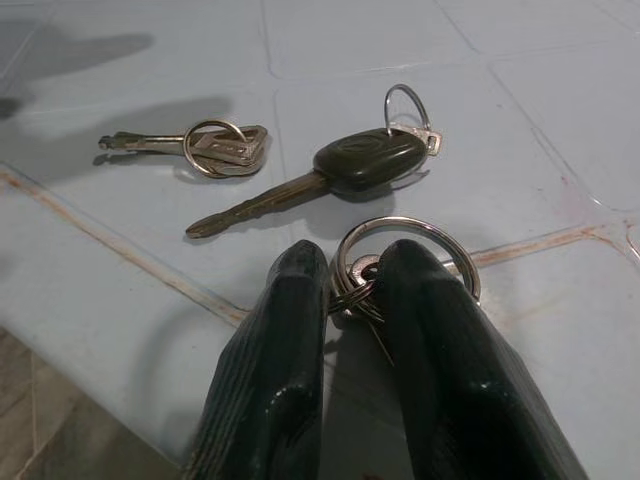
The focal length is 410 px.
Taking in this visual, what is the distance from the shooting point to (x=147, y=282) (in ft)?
0.377

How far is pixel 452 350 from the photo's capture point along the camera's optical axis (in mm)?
64

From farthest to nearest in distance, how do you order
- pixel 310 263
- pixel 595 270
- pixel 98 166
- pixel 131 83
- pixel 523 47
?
1. pixel 523 47
2. pixel 131 83
3. pixel 98 166
4. pixel 595 270
5. pixel 310 263

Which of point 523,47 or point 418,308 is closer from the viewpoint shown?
point 418,308

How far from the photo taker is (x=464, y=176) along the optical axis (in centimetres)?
14.6

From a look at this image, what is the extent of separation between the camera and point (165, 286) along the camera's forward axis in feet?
0.375

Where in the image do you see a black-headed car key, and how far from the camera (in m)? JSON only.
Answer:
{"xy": [365, 160], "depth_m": 0.122}

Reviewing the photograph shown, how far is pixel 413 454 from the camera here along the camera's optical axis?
0.073 metres

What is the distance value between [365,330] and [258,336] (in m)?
0.050

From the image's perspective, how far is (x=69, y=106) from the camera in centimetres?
16.5

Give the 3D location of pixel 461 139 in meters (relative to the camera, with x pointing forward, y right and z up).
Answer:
(0.160, 0.056, 0.037)

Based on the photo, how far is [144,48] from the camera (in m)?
0.199

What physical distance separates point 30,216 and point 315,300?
0.350 feet

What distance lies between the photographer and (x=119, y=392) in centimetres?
9.6

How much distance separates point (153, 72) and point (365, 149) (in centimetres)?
11.7

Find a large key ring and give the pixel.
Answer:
(410,227)

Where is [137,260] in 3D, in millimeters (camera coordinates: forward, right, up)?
(120, -53, -8)

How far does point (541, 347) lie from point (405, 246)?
0.046 metres

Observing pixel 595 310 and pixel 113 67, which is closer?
pixel 595 310
